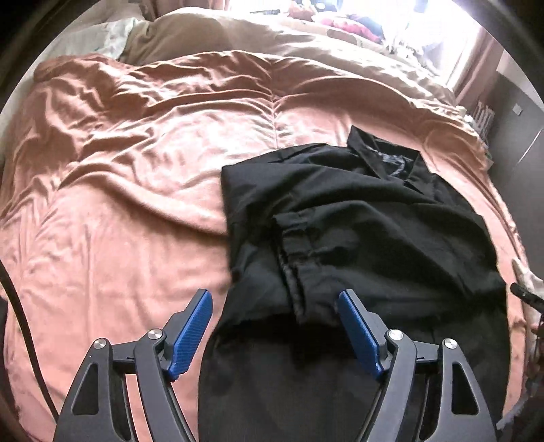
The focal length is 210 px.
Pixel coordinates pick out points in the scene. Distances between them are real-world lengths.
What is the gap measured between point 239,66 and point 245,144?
0.936ft

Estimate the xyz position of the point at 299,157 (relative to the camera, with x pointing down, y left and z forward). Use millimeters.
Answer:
(-104, -37, 271)

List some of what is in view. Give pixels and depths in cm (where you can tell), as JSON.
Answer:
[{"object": "pink bedspread", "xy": [119, 204], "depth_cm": 21.5}, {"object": "black collared shirt", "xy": [367, 218], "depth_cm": 20.3}, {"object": "beige duvet", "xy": [272, 30]}]

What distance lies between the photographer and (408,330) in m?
0.17

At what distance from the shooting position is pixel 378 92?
399 millimetres

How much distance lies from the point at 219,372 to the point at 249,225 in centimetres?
13.4

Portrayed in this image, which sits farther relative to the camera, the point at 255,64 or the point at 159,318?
the point at 255,64

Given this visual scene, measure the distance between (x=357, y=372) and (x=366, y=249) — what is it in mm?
116

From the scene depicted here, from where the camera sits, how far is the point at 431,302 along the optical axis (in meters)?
0.18

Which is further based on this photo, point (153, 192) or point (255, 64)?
point (255, 64)

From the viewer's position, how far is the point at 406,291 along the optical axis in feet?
0.59

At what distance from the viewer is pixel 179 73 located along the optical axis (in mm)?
371

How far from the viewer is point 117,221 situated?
0.20m

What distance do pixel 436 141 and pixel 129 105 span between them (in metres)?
0.79

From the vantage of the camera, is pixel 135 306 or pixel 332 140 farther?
pixel 332 140

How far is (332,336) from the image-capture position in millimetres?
159

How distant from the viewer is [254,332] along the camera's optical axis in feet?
0.51

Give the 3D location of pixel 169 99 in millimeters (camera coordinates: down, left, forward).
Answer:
(-278, 212, 330)
